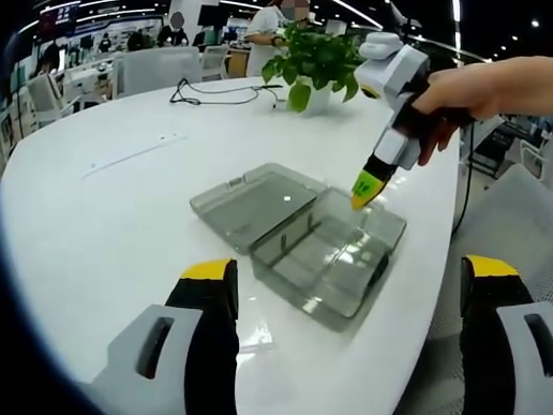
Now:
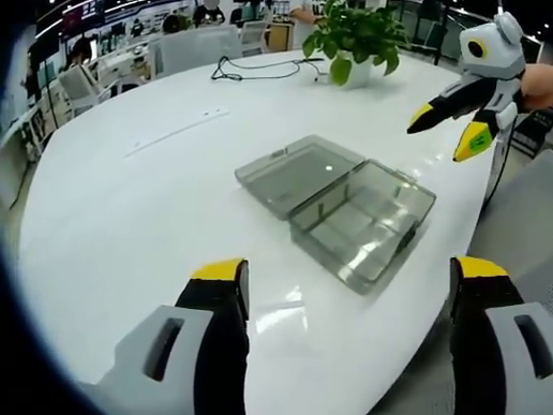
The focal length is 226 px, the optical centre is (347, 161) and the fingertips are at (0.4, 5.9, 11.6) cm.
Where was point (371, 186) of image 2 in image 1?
[335, 215]
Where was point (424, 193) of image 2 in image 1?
[393, 219]
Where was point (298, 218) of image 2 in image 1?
[260, 252]
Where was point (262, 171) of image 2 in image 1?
[219, 200]
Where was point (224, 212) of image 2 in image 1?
[180, 245]
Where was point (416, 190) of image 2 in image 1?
[384, 217]
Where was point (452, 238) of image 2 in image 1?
[427, 264]
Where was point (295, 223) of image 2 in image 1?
[257, 258]
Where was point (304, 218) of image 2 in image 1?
[266, 252]
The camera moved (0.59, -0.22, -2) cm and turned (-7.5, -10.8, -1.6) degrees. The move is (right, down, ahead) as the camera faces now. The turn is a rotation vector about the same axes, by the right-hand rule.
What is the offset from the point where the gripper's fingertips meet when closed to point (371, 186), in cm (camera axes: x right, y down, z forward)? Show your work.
Match in image 1: (335, 215)
Lens distortion: small
Corrected for the turn = (335, 215) rotated by (7.5, 10.8, 1.6) degrees = (377, 185)
Disparity in x = 377 - 371 = 6 px, too small to triangulate
Depth by eye: about 34.4 cm
Right of the camera = (x - centre x) * depth / focal length = (371 - 347) * 34.4 / 226 = 3.7 cm
Down from the camera = (y - centre y) * depth / focal length = (186 - 161) * 34.4 / 226 = 3.8 cm
Offset = (right, down, depth) - fingertips = (3.7, 3.8, 34.4) - (0.4, 5.9, 11.6) = (3.3, -2.1, 22.8) cm
If I closed now, would that point be between the fingertips? no
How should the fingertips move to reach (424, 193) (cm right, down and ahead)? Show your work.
Match in image 1: (393, 219)
Lens distortion: too large to triangulate
Depth by eye: about 29.0 cm
Right of the camera: about 10.5 cm
Down from the camera: about 4.3 cm
Offset = (right, down, depth) - fingertips = (10.5, 4.3, 29.0) - (0.4, 5.9, 11.6) = (10.1, -1.6, 17.4) cm
If I closed now, would that point be between the fingertips? no
